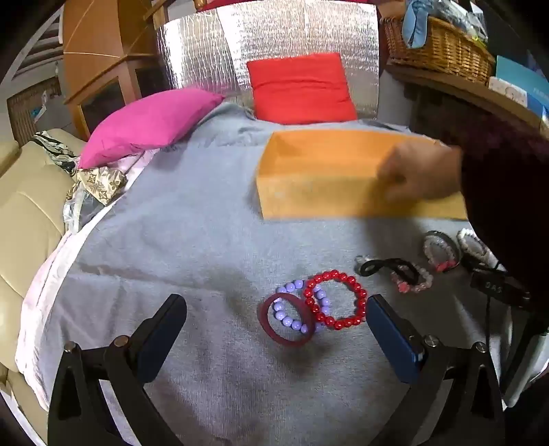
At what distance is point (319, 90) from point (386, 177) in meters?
0.668

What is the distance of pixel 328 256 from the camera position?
0.756 ft

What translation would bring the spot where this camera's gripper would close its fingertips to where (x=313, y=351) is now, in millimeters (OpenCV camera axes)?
(34, 66, 31)

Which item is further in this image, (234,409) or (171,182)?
(171,182)

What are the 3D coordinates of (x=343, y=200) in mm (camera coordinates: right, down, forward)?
(87, -43, 251)

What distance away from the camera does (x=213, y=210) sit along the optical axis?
32.1cm

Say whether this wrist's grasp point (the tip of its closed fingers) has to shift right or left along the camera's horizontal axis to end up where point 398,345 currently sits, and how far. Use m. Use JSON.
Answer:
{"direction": "right", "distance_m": 0.051}

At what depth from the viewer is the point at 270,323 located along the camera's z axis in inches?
7.24

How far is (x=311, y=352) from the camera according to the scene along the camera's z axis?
16.1cm

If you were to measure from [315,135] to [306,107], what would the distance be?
17.77 inches

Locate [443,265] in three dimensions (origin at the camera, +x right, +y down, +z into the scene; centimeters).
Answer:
(20.4, 3.6, 19.0)

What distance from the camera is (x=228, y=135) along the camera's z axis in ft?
1.656

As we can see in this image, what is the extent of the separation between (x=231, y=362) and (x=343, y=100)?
876 millimetres

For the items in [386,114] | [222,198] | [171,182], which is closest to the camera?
[222,198]

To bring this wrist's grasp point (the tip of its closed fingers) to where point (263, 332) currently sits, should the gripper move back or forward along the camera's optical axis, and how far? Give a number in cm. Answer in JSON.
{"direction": "forward", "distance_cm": 4.9}

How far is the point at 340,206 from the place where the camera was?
0.257 meters

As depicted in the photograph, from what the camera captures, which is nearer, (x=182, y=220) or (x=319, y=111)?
(x=182, y=220)

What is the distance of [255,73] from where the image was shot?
0.692m

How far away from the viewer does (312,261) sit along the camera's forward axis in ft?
0.752

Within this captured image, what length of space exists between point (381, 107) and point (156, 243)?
1.129 meters

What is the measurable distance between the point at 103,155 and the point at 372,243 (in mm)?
648

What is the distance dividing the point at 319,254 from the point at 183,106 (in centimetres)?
50.2

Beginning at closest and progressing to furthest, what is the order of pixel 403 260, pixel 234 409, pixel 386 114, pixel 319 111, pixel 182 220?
pixel 234 409
pixel 403 260
pixel 182 220
pixel 319 111
pixel 386 114

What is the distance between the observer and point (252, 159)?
1.434 ft

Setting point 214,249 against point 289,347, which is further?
point 214,249

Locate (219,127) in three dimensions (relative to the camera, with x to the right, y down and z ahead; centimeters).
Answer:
(-15.1, -30.1, 51.8)

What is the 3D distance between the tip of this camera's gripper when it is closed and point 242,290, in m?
0.094
